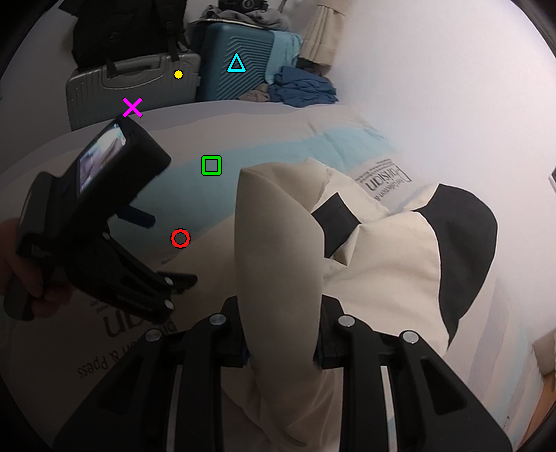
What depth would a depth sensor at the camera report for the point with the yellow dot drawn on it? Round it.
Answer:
~0.47 m
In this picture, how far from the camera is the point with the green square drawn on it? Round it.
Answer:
~0.37 m
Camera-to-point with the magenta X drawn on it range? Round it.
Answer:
~0.46 m
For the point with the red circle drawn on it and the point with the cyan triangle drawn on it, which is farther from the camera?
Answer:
the point with the cyan triangle drawn on it
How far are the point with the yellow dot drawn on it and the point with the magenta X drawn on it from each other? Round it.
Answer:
~0.17 m
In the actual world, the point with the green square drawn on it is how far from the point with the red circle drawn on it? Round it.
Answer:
~0.17 m
